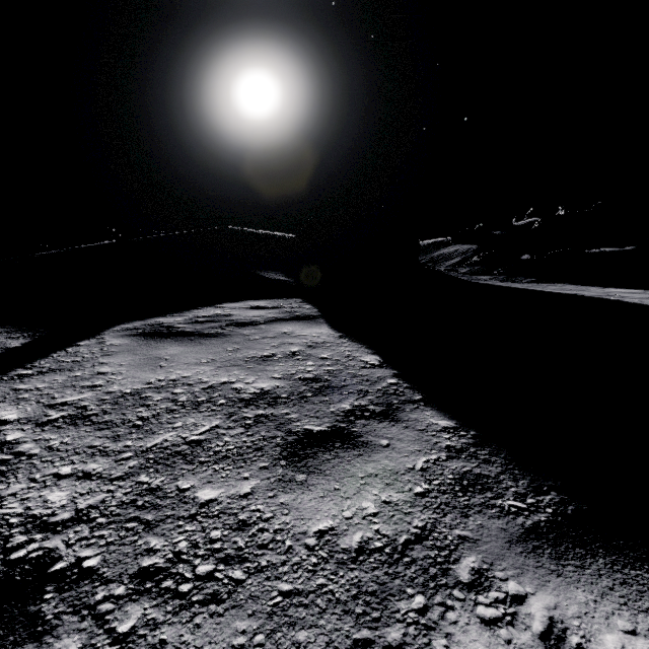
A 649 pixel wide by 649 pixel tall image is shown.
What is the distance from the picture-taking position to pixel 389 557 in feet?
3.56

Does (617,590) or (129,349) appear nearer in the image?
(617,590)

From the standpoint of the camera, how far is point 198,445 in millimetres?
1695

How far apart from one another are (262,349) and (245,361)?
1.18ft

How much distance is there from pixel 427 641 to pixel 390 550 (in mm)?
270

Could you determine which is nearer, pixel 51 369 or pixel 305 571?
pixel 305 571

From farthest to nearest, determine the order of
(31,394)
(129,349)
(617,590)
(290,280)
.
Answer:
1. (290,280)
2. (129,349)
3. (31,394)
4. (617,590)

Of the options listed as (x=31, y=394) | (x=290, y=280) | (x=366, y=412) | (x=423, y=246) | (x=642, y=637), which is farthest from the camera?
(x=423, y=246)

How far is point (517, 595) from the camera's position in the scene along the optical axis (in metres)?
0.95

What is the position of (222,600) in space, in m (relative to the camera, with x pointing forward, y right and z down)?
(0.96, -0.30, 0.81)

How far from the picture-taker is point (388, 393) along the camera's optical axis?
7.48 ft

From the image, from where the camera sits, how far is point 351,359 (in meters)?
2.97

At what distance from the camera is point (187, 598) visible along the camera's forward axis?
96cm

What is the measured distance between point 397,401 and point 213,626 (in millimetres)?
1543

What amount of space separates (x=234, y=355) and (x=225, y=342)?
0.50 metres

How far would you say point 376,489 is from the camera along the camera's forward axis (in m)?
1.39

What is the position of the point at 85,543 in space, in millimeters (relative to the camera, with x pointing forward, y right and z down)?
(1142, -840, 769)

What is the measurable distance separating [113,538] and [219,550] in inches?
15.6

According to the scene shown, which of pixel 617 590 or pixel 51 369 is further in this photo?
pixel 51 369

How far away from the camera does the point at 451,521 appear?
1219 mm

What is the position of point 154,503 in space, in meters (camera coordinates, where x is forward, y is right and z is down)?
(1.32, -0.69, 0.73)

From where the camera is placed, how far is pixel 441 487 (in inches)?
55.0

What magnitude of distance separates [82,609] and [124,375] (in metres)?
1.95
